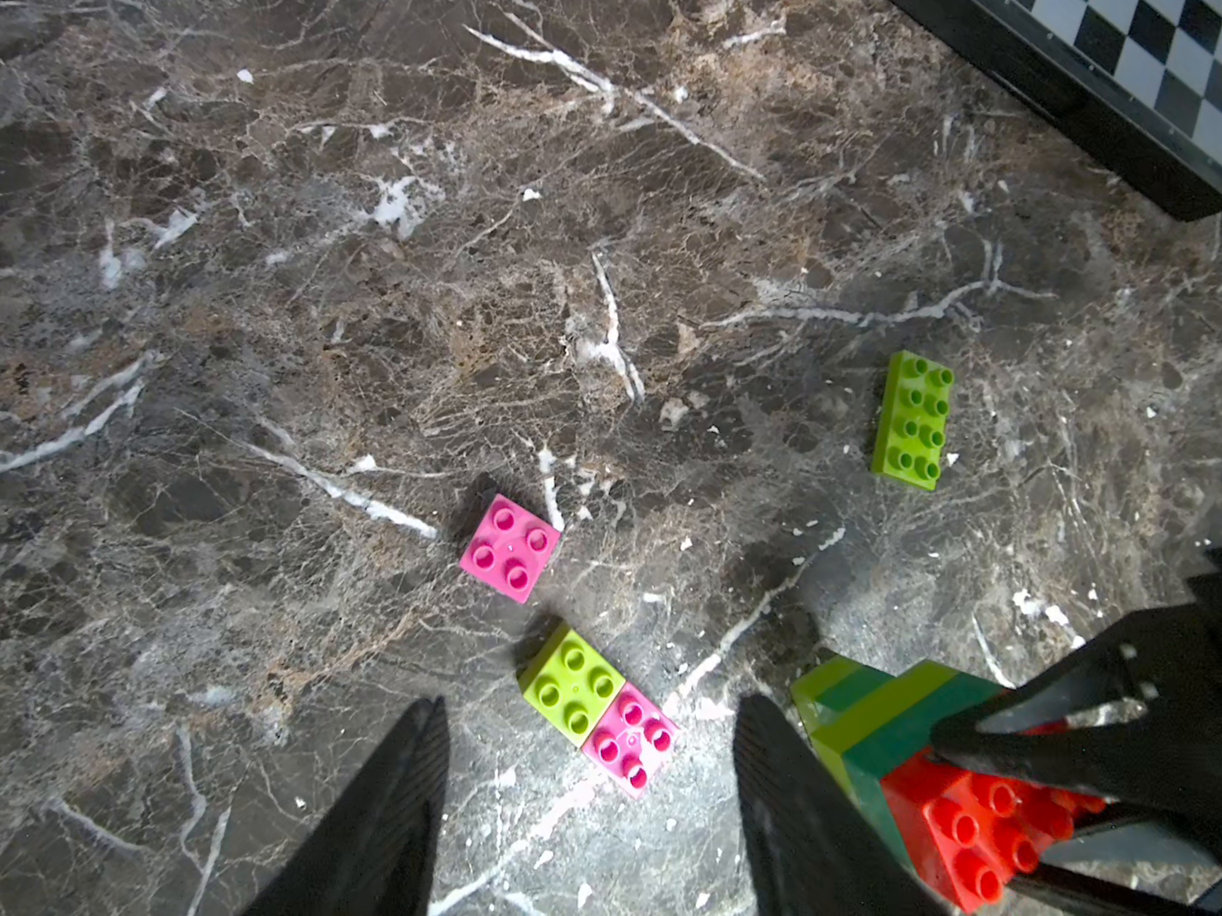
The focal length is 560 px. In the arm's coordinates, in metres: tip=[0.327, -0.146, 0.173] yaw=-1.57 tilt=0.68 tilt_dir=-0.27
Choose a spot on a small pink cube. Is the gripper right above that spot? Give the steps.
Small pink cube: pixel (515, 538)
Where the gripper would land: (510, 601)
Gap right in the picture ~ 0.002 m
Gap up in the picture ~ 0.024 m
Picture right, in the arm's axes = (cos(yaw), sin(yaw)) = (cos(-1.57), sin(-1.57)) = (0.001, -1.000)
Picture up, in the arm's axes = (-sin(yaw), cos(yaw)) = (1.000, 0.001)
Move = gap right * picture right + gap up * picture up = 0.002 * (0.001, -1.000) + 0.024 * (1.000, 0.001) = (0.024, -0.002) m
New position = tip + move = (0.327, -0.146) + (0.024, -0.002) = (0.351, -0.148) m
Length of the move = sqrt(0.024**2 + (-0.002)**2) = 0.024 m
Lined up (within 0.02 m)? 0.024 >= 0.02, so no
